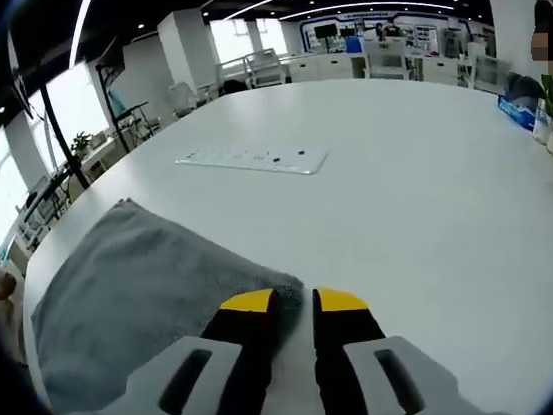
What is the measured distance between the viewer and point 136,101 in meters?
3.45

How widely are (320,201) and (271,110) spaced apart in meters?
0.38

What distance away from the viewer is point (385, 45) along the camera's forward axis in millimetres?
1594

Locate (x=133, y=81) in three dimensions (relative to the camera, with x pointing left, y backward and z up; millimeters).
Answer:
(3172, -3229, 2656)

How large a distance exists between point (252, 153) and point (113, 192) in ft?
1.18

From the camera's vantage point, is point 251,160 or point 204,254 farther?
point 251,160

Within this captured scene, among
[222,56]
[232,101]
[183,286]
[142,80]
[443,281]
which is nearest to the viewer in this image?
[443,281]

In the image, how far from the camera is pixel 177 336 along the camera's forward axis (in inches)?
4.93

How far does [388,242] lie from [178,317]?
0.570 ft

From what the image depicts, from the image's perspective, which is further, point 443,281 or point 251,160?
point 251,160

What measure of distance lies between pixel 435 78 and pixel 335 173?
2339mm

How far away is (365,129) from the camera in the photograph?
296mm

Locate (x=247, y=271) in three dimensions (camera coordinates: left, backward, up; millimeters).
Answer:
(21, -150, -47)

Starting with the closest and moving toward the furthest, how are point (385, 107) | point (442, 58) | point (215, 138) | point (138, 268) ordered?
point (138, 268)
point (385, 107)
point (215, 138)
point (442, 58)

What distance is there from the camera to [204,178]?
298 mm

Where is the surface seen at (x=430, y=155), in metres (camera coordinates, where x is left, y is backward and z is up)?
(-0.191, -0.209, 0.063)

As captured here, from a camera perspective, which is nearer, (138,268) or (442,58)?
(138,268)

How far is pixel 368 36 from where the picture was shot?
2.09 m

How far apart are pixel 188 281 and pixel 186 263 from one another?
0.069 feet

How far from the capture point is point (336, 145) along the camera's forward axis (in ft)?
0.91

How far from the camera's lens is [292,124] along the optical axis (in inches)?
14.80

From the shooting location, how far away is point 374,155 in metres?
0.24

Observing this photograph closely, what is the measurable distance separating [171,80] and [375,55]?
4.40 m
